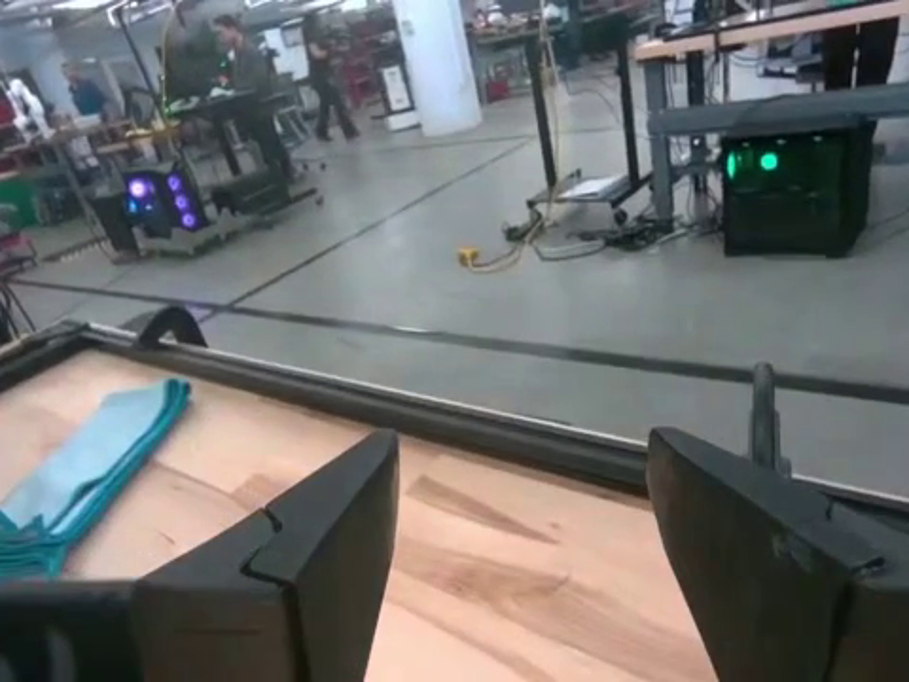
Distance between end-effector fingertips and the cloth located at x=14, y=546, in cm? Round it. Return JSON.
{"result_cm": 41}

